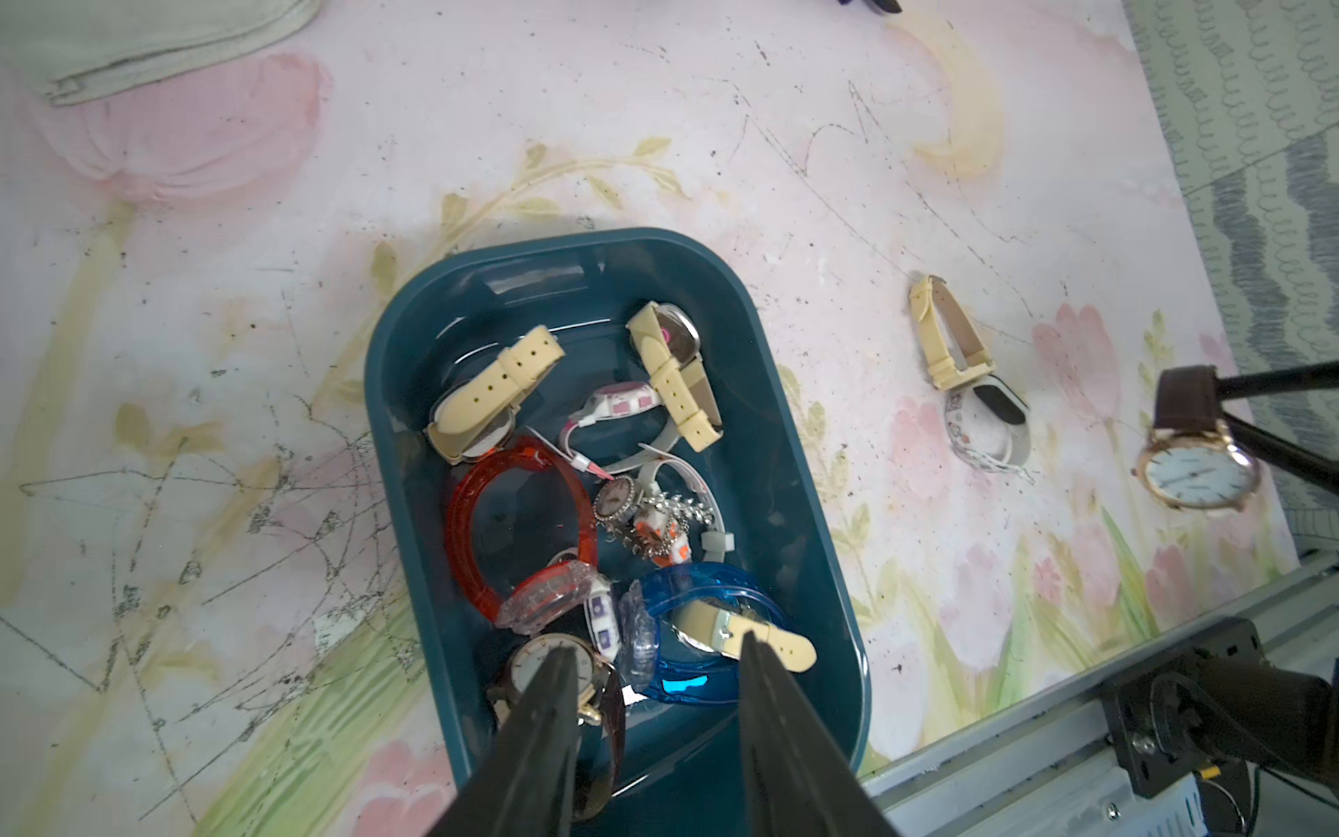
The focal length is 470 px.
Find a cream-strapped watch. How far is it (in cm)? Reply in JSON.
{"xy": [476, 413], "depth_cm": 18.4}
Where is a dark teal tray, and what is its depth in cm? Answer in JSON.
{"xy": [579, 280], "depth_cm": 22.3}
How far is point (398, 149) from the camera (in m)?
0.244
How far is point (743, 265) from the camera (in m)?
0.303
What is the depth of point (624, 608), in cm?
21.4
